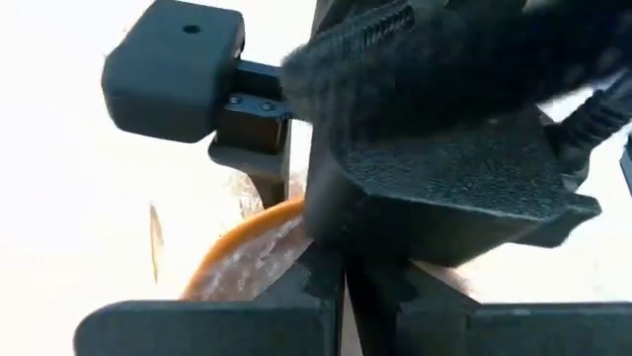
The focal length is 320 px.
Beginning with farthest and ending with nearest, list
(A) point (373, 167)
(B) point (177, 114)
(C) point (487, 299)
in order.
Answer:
(C) point (487, 299) > (B) point (177, 114) > (A) point (373, 167)

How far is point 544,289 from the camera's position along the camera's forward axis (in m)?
0.19

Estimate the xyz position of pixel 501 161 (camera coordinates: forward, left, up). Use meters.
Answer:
(0.069, -0.040, 0.004)

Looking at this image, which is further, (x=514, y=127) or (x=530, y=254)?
(x=530, y=254)

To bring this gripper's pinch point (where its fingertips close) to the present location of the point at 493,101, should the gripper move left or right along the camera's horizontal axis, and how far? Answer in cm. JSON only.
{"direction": "right", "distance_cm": 2.8}

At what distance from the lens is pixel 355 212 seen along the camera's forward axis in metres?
0.07

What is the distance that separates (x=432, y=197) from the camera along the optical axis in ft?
0.21

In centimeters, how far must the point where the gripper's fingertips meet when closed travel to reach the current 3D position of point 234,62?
7.3

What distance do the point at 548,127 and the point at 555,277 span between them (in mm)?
168

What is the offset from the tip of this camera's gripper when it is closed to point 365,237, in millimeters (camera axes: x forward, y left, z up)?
(-31, -1, 5)

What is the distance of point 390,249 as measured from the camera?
3.22 inches

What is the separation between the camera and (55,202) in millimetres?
208

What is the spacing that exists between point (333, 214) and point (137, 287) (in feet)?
0.57

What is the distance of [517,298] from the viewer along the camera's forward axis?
0.19 m

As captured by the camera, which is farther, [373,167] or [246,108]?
[246,108]

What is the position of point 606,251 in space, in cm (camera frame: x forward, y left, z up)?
(19.9, -18.1, -4.4)

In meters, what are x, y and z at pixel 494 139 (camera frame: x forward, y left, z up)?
(0.072, -0.040, 0.009)

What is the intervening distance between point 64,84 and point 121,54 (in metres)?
0.19

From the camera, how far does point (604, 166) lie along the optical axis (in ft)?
0.70

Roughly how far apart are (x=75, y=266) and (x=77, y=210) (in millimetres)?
36

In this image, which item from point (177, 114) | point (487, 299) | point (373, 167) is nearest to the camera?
point (373, 167)

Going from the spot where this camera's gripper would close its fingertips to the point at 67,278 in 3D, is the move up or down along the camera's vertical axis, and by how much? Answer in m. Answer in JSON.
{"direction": "down", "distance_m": 0.040}

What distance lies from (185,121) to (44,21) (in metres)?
0.25

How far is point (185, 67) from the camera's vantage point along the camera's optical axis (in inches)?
3.90

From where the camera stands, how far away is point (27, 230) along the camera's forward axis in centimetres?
20.2

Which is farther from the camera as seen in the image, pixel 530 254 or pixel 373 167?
pixel 530 254

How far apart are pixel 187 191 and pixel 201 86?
127 millimetres
